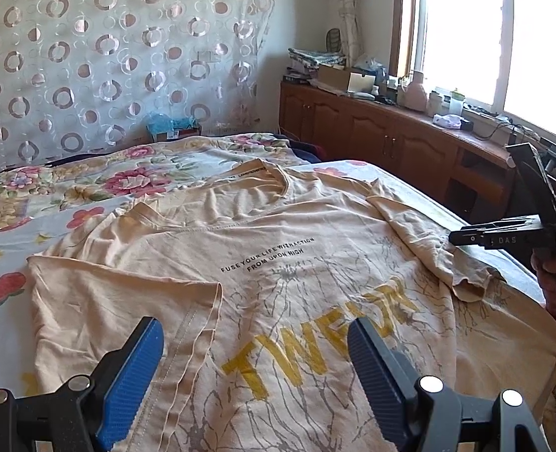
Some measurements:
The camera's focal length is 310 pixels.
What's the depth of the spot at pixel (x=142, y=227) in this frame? Maybe 305 millimetres.
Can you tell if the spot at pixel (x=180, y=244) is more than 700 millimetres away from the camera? no
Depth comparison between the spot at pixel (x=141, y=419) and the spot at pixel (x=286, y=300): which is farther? It's the spot at pixel (x=286, y=300).
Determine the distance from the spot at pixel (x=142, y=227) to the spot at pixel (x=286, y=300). Estimated: 175 millimetres.
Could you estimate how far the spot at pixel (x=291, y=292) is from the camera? It's roughly 247 millimetres from the lens.
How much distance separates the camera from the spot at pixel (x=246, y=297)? The depth is 245 millimetres.
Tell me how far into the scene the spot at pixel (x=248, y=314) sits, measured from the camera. The depth is 228 millimetres.
